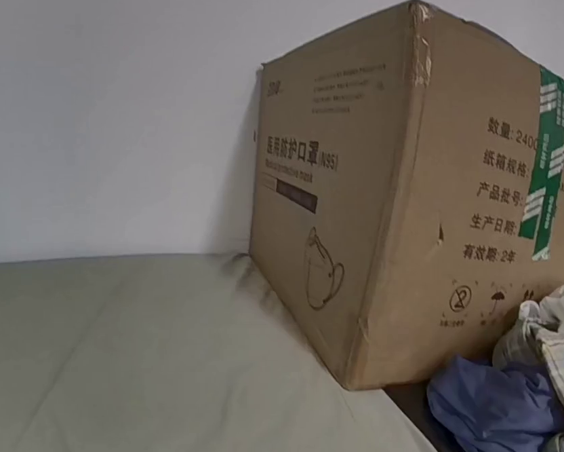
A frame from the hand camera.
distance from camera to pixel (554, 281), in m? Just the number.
0.562
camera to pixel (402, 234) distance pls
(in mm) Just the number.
445
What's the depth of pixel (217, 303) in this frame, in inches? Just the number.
27.6
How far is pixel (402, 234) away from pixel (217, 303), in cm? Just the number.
39.1
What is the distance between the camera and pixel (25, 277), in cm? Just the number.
72.4
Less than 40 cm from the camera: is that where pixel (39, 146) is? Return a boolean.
false
